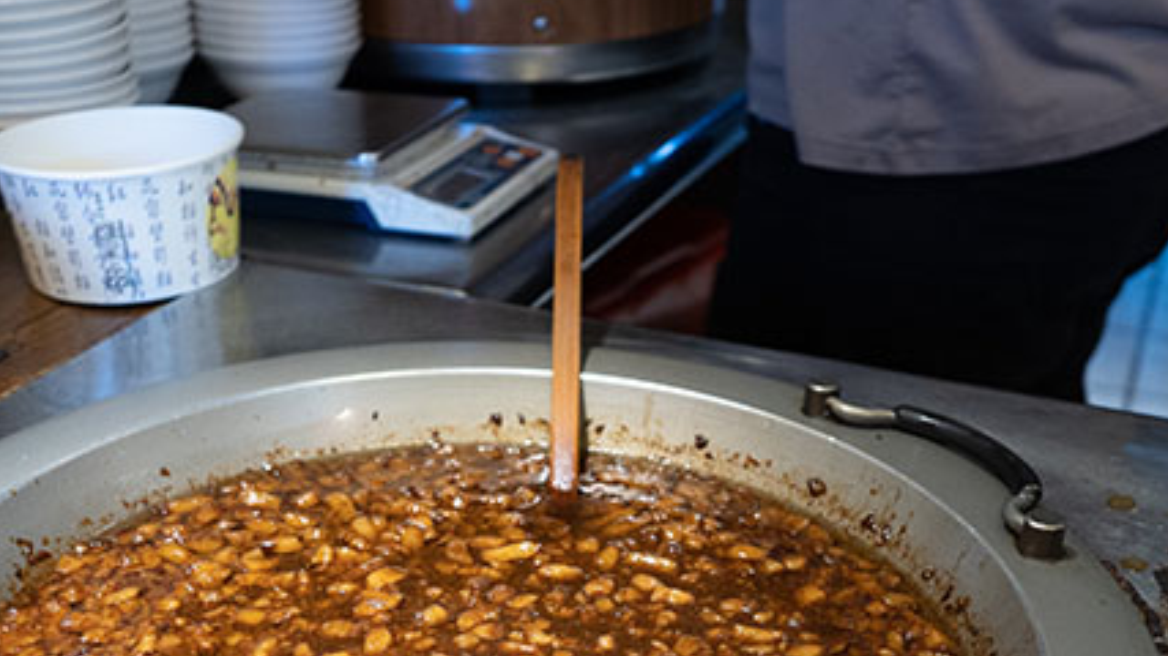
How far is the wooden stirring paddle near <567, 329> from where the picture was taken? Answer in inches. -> 37.8 inches
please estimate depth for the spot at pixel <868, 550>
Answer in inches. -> 35.5 inches
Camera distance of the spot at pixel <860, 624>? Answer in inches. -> 33.5 inches
